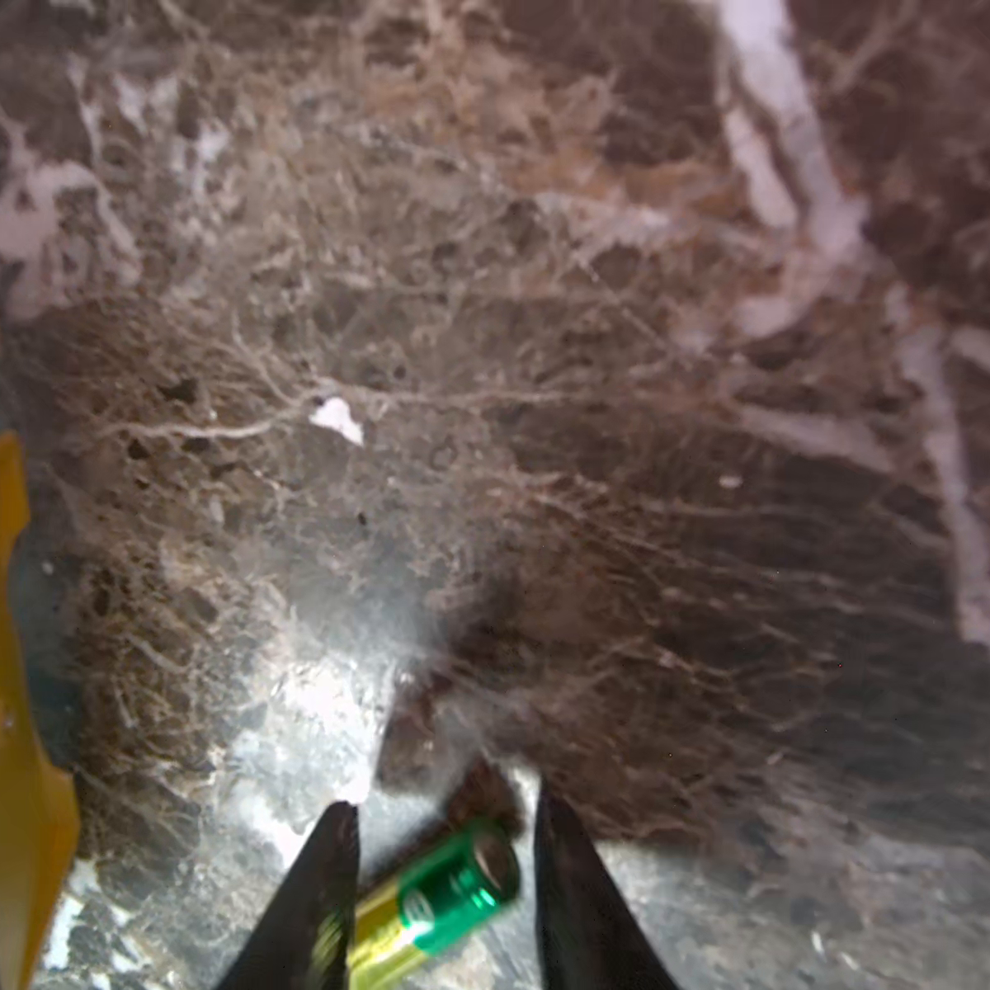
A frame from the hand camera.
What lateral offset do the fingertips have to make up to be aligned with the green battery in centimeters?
right 0.2

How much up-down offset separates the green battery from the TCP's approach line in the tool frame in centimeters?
down 0.5

